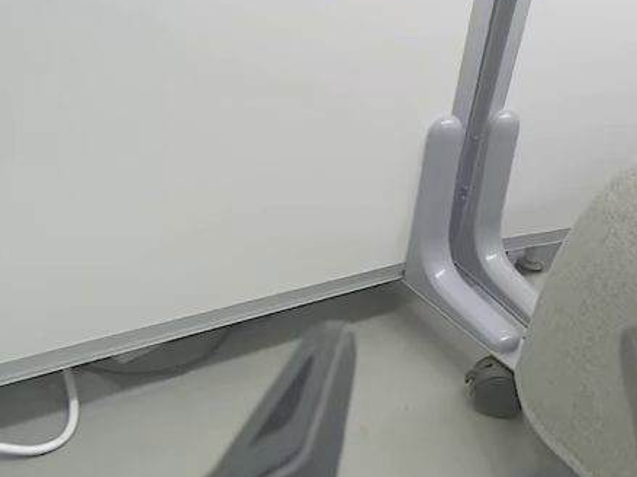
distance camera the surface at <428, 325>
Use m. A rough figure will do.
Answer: 0.81
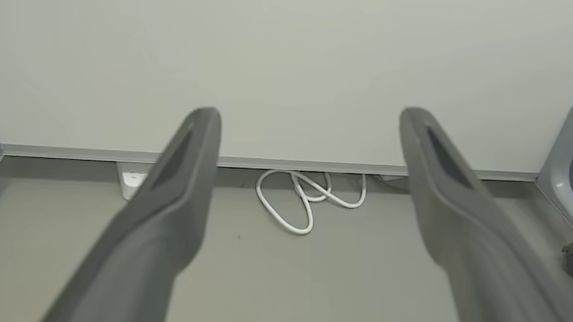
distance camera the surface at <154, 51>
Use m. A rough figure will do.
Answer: 0.68
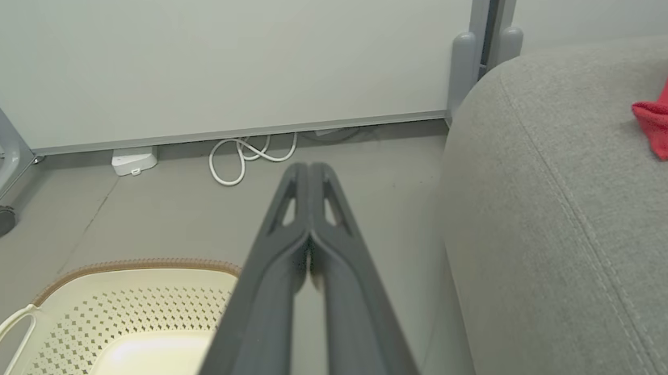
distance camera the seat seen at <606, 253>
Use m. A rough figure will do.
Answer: 0.24
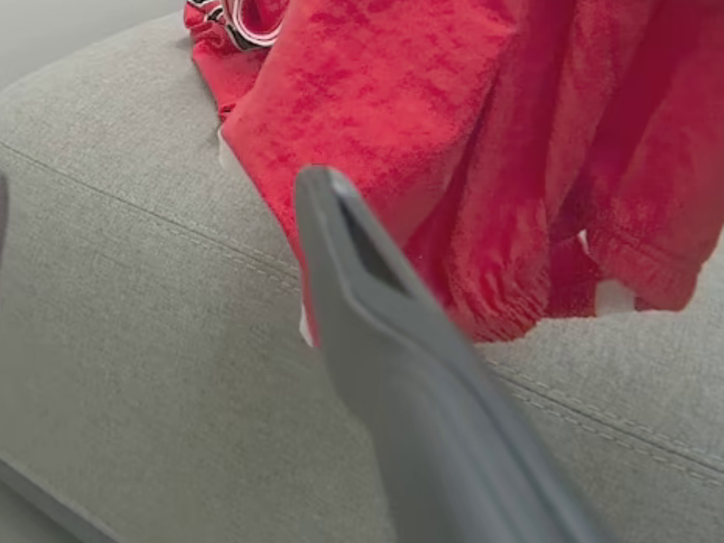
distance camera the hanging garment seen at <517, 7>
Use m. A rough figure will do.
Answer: 0.21
